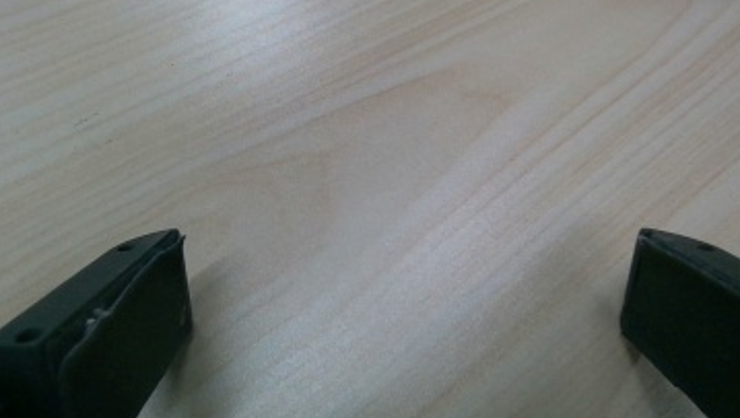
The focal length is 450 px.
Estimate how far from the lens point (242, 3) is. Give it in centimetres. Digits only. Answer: 14.7
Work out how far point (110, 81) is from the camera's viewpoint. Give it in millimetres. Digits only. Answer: 132
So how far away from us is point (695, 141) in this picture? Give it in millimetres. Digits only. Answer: 126
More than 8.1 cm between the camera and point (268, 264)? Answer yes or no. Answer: yes
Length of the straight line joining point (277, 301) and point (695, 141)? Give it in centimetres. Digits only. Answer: 12.2
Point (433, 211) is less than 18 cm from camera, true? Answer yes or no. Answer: yes
